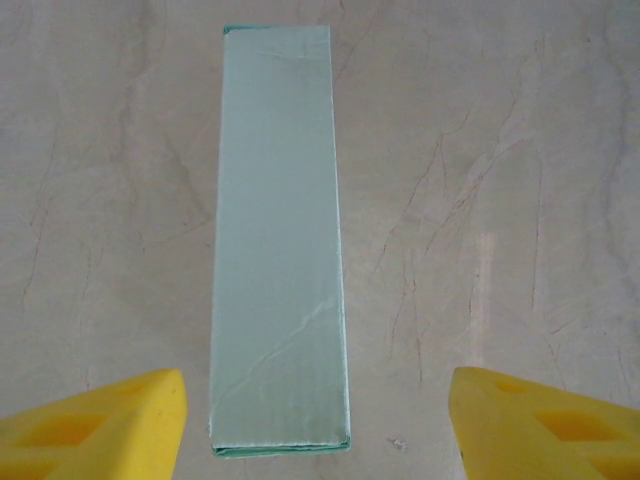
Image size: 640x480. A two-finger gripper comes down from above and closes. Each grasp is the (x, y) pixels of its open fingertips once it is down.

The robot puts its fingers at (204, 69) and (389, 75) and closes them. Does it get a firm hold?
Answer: No

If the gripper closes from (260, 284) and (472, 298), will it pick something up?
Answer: No

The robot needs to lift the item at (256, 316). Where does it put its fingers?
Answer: [[198, 232], [356, 230]]

